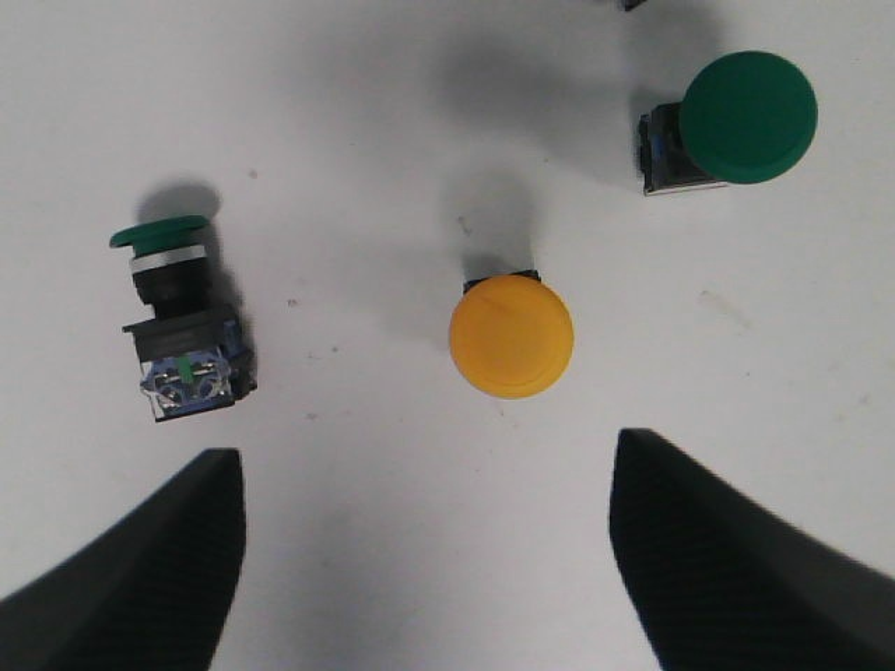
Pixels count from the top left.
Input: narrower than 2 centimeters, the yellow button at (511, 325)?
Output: no
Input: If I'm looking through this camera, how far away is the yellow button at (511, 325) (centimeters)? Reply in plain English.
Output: About 20.8 centimeters from the camera.
